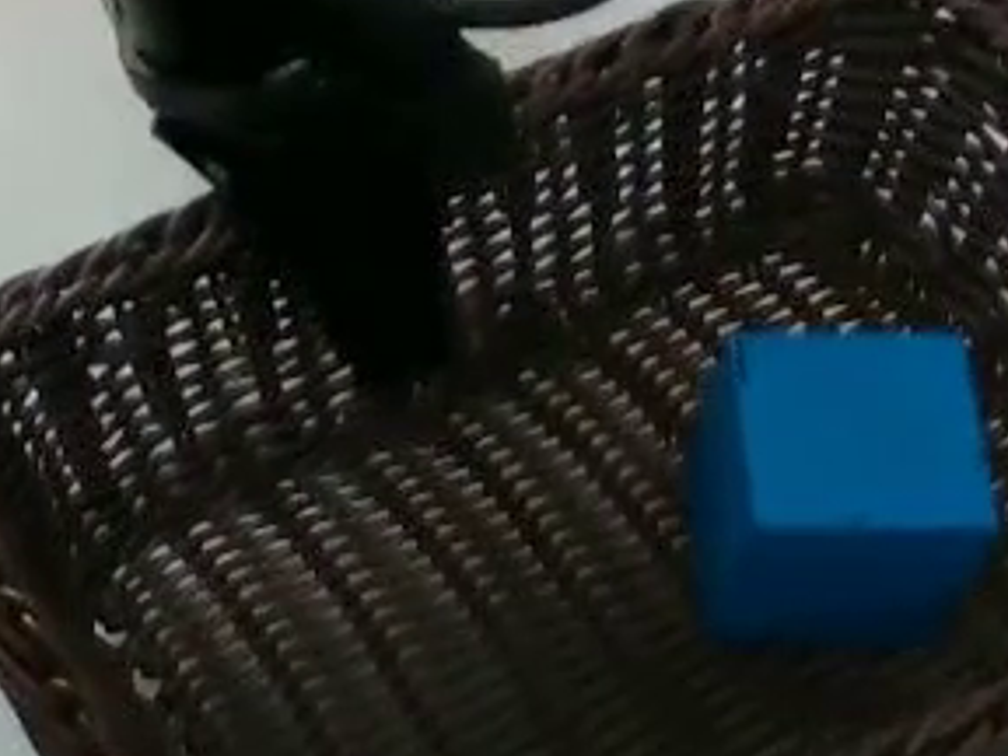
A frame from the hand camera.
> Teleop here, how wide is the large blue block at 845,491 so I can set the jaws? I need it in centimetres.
approx. 7.1 centimetres
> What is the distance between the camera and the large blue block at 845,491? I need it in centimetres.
approx. 46.6 centimetres
